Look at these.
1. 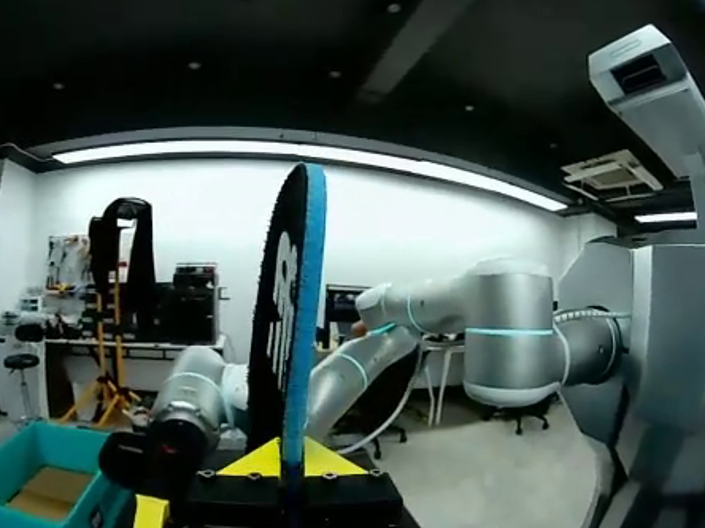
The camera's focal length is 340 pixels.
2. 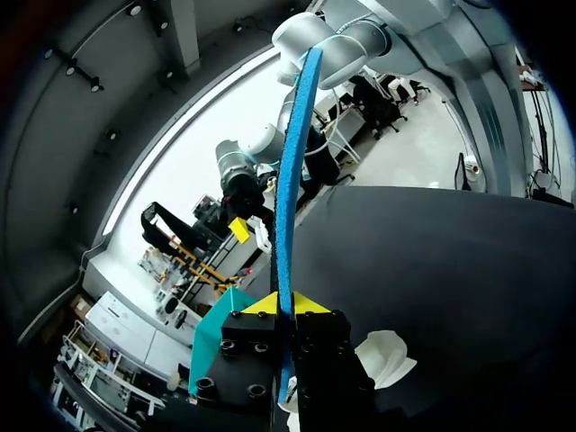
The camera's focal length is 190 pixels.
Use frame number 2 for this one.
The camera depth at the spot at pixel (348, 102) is 2.9 m.
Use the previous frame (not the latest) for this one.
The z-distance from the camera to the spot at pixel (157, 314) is 2.4 m.
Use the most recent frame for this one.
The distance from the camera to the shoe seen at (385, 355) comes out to 0.2 m.
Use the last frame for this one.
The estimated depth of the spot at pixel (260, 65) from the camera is 2.8 m.
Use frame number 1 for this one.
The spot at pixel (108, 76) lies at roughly 2.3 m from the camera.
